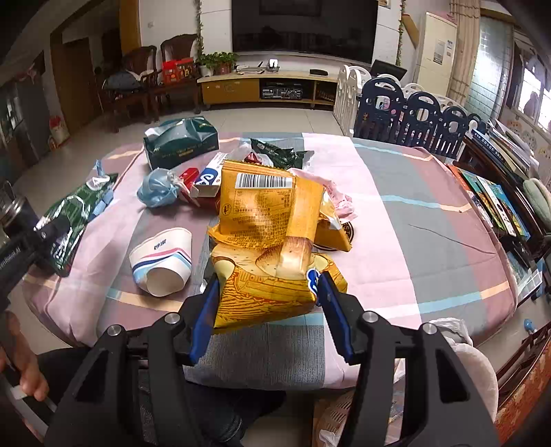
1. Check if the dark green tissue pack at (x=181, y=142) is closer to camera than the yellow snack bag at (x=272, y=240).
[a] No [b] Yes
a
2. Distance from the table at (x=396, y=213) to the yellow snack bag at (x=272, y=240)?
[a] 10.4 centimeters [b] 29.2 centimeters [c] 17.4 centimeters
b
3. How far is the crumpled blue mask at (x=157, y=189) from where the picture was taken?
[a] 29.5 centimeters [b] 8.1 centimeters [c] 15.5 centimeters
a
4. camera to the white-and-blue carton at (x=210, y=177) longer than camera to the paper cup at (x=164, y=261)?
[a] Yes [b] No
a
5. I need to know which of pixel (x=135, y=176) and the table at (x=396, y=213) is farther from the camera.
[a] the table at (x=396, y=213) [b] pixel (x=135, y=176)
b
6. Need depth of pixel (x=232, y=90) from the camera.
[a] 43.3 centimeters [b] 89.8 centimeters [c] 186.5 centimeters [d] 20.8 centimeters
c
